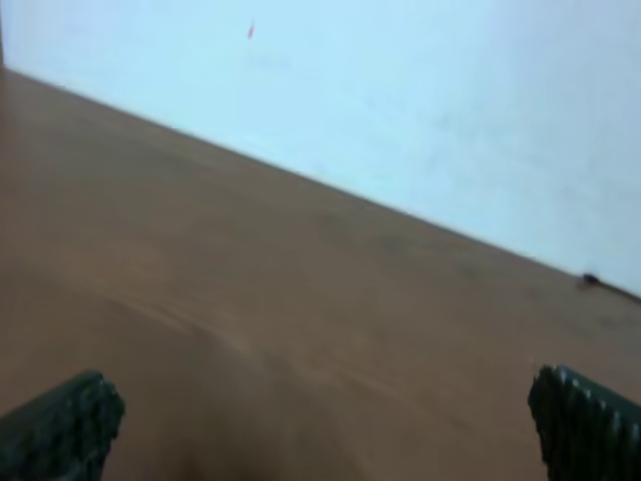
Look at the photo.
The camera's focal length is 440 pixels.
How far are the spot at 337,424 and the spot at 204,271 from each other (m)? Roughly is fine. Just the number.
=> 0.18
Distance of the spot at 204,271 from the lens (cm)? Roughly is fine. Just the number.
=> 40
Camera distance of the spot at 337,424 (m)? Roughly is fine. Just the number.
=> 0.31
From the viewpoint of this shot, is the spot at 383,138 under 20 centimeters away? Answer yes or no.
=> no
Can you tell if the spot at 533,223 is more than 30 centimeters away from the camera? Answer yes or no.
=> yes
